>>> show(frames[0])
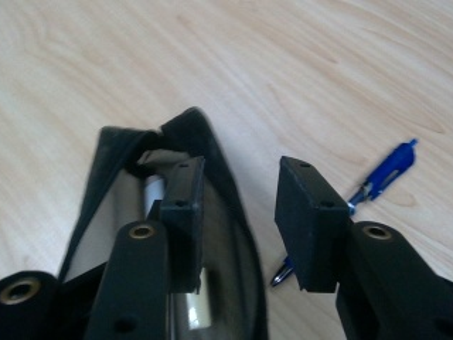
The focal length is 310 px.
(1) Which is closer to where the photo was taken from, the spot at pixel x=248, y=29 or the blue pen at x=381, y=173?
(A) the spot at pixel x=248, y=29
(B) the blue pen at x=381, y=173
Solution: B
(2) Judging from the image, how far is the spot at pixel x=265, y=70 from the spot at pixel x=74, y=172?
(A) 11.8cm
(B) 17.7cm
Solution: B
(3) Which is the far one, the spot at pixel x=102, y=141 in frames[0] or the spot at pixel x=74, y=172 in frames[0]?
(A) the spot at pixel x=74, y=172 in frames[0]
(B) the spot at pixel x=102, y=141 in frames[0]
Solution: A
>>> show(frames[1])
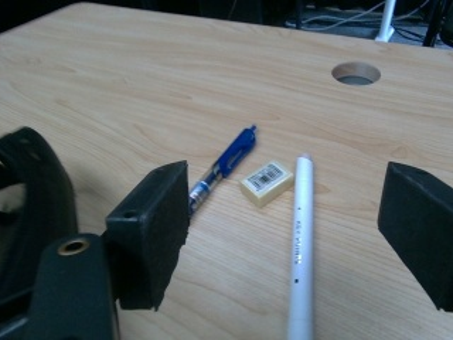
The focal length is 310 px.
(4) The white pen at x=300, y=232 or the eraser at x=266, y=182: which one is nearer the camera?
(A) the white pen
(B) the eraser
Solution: A
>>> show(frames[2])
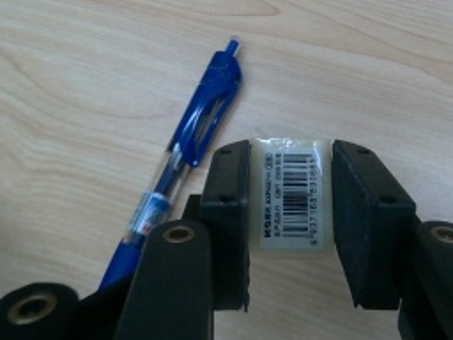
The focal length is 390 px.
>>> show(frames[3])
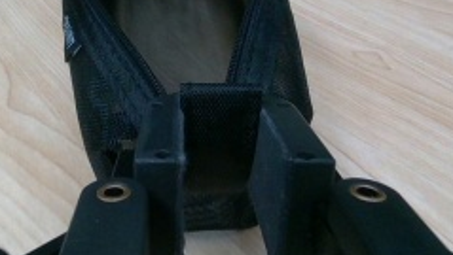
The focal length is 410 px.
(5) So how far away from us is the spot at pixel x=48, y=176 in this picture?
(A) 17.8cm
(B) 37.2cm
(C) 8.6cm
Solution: A
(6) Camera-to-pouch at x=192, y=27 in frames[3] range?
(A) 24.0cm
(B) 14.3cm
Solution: A
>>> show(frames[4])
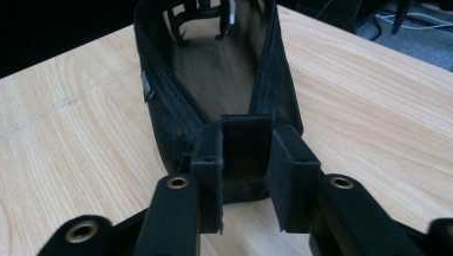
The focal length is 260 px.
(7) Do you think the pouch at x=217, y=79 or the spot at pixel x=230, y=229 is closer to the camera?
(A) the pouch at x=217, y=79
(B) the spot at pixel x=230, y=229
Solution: B
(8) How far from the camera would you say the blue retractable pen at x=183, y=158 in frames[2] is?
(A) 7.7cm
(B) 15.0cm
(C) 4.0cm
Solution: B
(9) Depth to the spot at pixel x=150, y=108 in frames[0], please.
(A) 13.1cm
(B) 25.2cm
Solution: B
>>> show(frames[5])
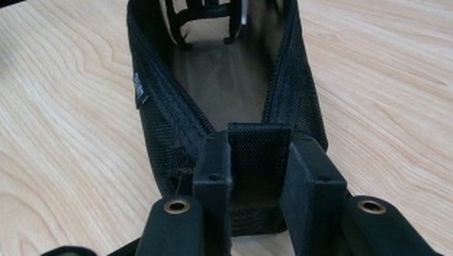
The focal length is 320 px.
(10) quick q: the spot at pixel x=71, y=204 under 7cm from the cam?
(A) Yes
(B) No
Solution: B
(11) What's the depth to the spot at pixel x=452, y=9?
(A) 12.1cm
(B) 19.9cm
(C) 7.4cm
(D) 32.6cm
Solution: D
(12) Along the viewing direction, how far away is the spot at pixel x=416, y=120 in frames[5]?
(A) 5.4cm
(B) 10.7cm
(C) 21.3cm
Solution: C
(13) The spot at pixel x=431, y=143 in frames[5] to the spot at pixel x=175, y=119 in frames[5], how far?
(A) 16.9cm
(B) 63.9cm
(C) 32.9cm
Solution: A
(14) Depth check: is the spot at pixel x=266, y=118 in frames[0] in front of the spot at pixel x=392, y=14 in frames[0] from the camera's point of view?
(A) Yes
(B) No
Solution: A
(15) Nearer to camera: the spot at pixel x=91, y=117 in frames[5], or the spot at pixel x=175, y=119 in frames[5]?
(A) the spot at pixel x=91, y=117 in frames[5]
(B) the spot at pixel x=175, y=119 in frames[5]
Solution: B
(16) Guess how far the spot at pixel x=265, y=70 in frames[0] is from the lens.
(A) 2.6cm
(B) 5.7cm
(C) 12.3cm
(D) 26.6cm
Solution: D
